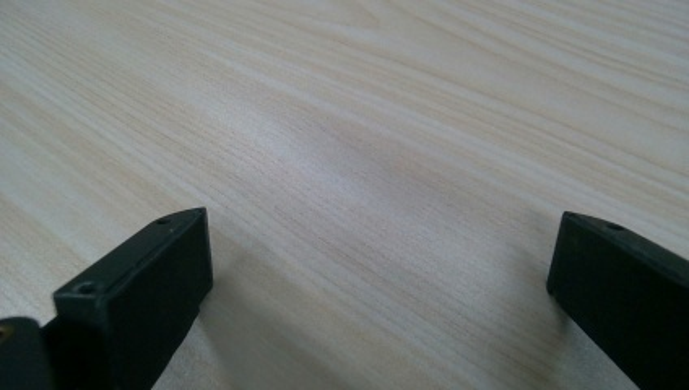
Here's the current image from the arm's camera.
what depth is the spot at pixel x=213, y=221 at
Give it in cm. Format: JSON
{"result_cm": 10.5}
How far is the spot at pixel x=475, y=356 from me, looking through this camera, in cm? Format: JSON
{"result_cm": 8.9}
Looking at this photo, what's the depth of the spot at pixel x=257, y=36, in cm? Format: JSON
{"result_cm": 14.1}
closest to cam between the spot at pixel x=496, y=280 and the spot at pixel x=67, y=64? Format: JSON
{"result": "spot at pixel x=496, y=280"}
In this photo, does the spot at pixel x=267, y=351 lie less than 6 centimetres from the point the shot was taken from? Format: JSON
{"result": false}
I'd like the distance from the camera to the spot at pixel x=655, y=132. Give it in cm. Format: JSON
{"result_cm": 12.1}
